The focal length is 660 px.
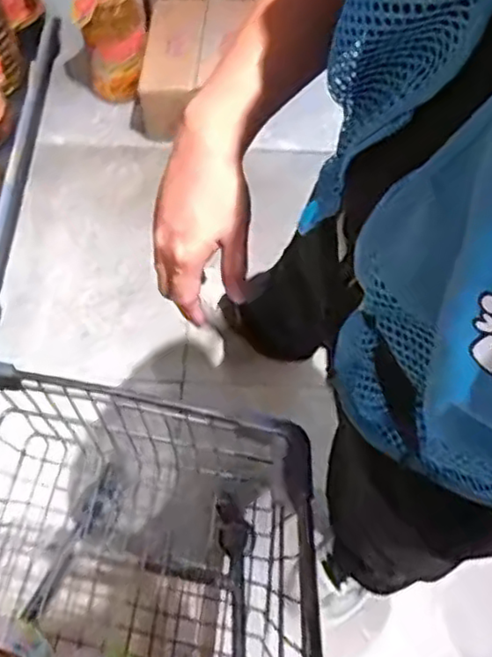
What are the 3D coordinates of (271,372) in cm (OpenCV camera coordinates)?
(5.0, 8.1, 144.5)

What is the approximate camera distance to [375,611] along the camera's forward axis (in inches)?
49.01

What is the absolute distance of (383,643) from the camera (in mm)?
1226

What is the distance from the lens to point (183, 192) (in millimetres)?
484

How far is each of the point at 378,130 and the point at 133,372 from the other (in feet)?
3.746

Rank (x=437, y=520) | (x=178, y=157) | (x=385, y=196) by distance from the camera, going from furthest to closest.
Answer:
(x=437, y=520)
(x=178, y=157)
(x=385, y=196)

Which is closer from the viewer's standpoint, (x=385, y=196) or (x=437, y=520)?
(x=385, y=196)

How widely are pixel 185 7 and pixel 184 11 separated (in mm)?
17

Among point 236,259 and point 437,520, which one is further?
point 437,520

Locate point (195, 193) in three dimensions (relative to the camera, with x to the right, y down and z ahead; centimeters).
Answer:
(-3.8, -10.2, 48.1)

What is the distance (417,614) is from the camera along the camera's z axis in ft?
4.081

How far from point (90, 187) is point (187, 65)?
38.2 centimetres

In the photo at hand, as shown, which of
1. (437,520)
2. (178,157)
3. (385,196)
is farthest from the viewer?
(437,520)

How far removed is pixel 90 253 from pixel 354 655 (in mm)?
918

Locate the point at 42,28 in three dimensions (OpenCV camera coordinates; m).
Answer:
(-0.510, -0.751, 1.526)

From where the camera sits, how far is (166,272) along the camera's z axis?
520mm

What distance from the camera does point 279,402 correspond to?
4.591 ft

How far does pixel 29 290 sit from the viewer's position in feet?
4.644

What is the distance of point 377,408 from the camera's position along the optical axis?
520 mm

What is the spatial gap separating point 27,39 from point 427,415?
1.522 meters

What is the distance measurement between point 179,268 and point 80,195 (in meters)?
1.116

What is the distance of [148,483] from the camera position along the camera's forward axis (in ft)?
4.190
